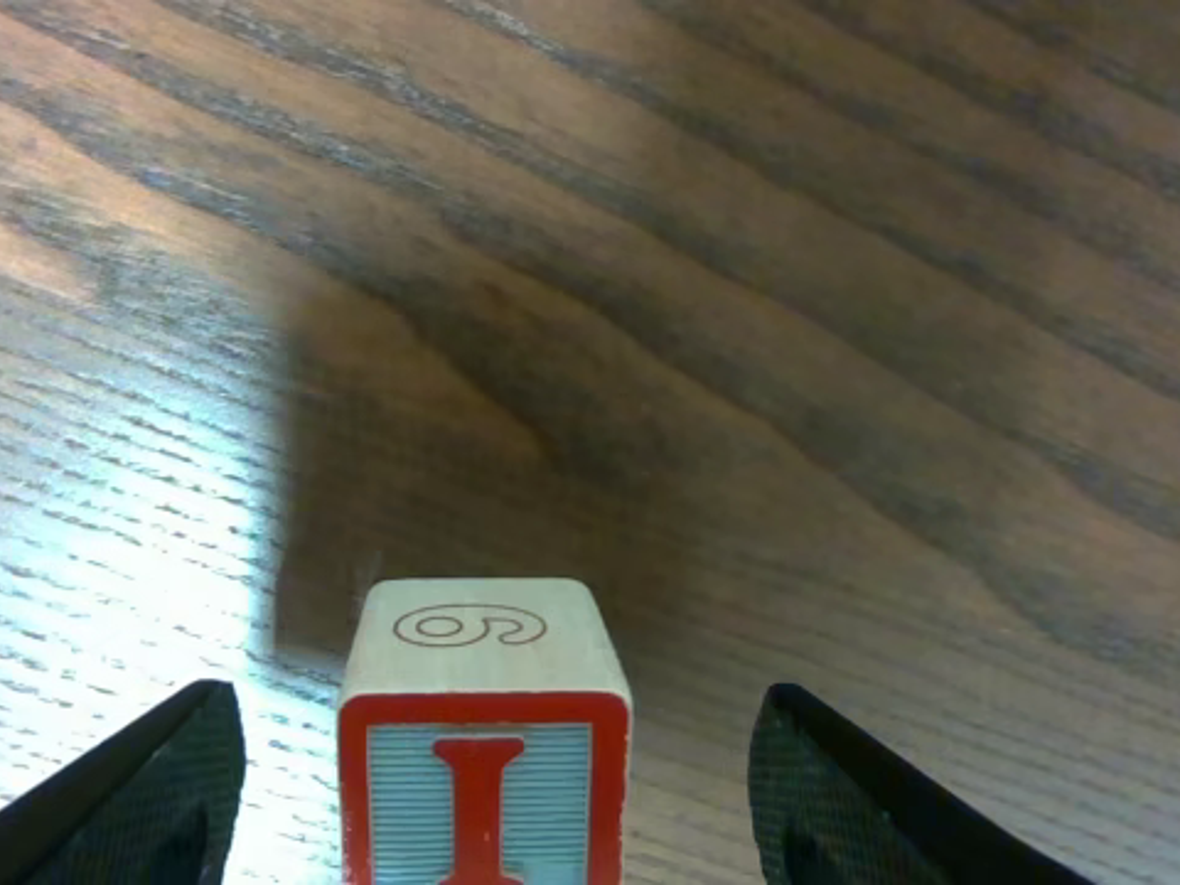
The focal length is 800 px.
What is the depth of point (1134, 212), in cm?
10.3
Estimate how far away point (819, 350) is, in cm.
10.5
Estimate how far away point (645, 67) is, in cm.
9.7
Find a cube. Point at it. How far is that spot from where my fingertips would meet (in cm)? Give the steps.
Where the fingertips would meet: at (481, 725), depth ≈ 9.5 cm
Cube: at (487, 696), depth ≈ 8.0 cm
Forward = object depth − fingertip depth = 8.0 − 9.5 = -1.5 cm
Right of the fingertips ≈ 0.1 cm
Down from the fingertips ≈ -0.8 cm
Distance = √(forward² + right² + down²) = √((-1.5)² + 0.1² + (-0.8)²) = 1.7 cm
